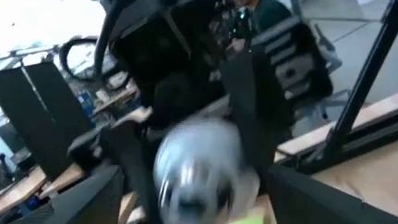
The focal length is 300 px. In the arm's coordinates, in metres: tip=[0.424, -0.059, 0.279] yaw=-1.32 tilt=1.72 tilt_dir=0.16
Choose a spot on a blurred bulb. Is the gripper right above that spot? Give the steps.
Blurred bulb: at (196, 175)
Spot straight below the gripper: (200, 180)
Error right in the image ≈ -0.001 m
Error up in the image ≈ 0.004 m
Image right, in the arm's axes = (cos(yaw), sin(yaw)) = (cos(-1.32), sin(-1.32)) = (0.248, -0.969)
Image up, in the arm's axes = (-sin(yaw), cos(yaw)) = (0.969, 0.248)
Move = error right · image right + error up · image up = -0.001 · (0.248, -0.969) + 0.004 · (0.969, 0.248) = (0.004, 0.002) m
New position = tip + move = (0.424, -0.059) + (0.004, 0.002) = (0.428, -0.057) m
Distance to move = √(0.004² + 0.002²) = 0.004 m
Lined up (within 0.02 m)? 0.004 < 0.02, so yes
